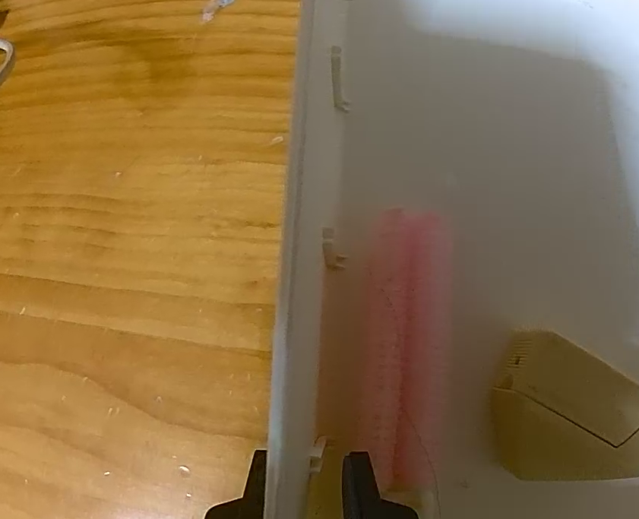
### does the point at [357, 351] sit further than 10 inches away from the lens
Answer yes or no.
no

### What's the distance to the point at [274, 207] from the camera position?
about 6.5 inches

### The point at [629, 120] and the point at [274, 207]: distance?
about 6.4 inches

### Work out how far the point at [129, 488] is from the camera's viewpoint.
about 5.7 inches

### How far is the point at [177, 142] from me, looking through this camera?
about 6.7 inches

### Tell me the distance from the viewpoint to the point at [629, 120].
about 6.7 inches

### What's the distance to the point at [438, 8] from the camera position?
about 7.1 inches

